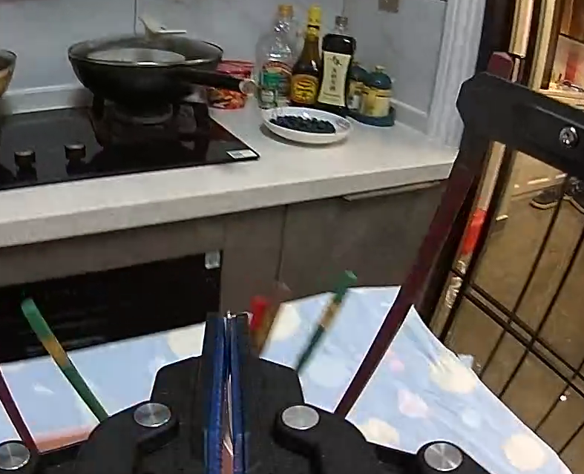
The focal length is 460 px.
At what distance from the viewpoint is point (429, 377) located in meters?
0.52

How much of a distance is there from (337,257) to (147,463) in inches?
35.65

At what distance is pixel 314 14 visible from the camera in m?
1.08

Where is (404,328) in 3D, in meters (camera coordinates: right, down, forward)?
(0.152, 0.122, 0.590)

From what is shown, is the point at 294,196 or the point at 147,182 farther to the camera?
the point at 294,196

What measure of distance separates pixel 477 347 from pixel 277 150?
2.789 feet

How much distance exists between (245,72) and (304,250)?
0.51m

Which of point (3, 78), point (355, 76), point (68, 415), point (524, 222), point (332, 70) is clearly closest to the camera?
point (68, 415)

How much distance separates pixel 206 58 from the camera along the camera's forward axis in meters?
0.84

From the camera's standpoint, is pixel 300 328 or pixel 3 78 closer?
pixel 300 328

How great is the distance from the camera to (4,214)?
0.56m

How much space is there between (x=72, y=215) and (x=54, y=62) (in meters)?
0.61

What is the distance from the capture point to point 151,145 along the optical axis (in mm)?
834

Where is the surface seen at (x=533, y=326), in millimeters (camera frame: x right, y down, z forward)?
(623, 234, 1041)

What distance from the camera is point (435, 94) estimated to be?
3.549 feet

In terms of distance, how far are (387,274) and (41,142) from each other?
0.84 meters

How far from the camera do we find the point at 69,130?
86.4cm

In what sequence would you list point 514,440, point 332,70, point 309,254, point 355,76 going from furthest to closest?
point 355,76 > point 332,70 > point 309,254 > point 514,440

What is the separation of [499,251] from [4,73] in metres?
2.44

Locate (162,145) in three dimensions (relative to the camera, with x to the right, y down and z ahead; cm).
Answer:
(-24.7, -17.5, 83.9)

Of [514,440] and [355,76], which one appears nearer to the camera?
[514,440]

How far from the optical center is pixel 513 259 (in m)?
2.33

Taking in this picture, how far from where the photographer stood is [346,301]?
0.61m
